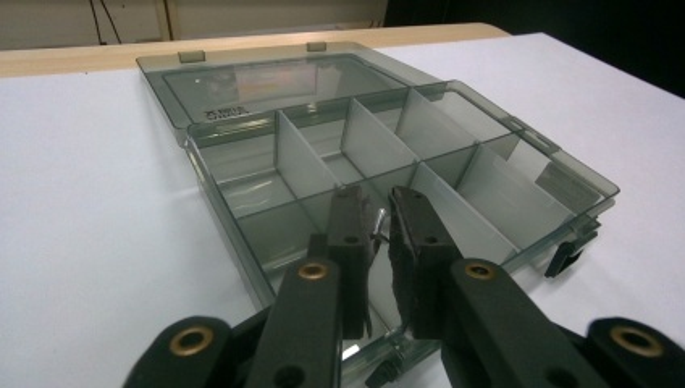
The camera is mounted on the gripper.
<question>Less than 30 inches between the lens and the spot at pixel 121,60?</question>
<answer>yep</answer>
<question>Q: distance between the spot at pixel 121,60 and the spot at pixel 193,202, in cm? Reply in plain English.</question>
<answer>Between the spot at pixel 121,60 and the spot at pixel 193,202, the distance is 22.4 centimetres.</answer>
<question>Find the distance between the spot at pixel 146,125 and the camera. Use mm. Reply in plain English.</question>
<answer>The estimated depth of the spot at pixel 146,125 from the camera is 226 millimetres.</answer>
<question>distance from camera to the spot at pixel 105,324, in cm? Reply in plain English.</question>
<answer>The range from the camera to the spot at pixel 105,324 is 13.7 centimetres.</answer>
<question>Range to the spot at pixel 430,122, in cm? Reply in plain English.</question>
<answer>The depth of the spot at pixel 430,122 is 22.7 centimetres.</answer>
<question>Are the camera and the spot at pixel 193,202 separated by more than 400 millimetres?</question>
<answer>nope</answer>
